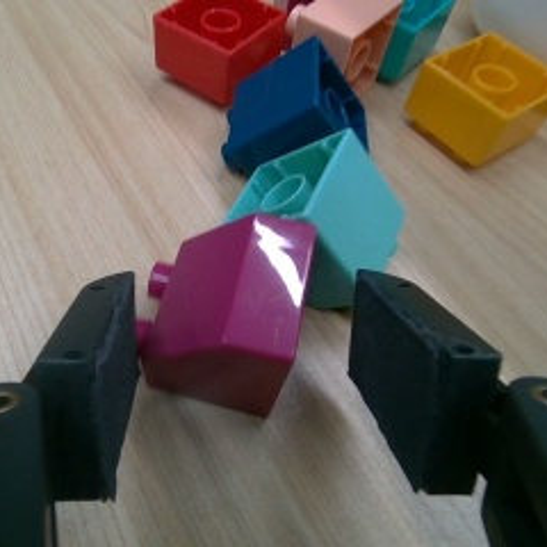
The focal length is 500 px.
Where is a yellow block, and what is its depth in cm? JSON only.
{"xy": [484, 96], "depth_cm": 14.7}
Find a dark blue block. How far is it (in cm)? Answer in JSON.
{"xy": [297, 105], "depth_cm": 12.9}
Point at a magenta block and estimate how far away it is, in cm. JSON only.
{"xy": [219, 345], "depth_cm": 8.9}
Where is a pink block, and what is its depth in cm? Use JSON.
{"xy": [354, 23], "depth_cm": 14.5}
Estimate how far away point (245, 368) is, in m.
0.093
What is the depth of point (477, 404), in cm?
6.8
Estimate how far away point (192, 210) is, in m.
0.144
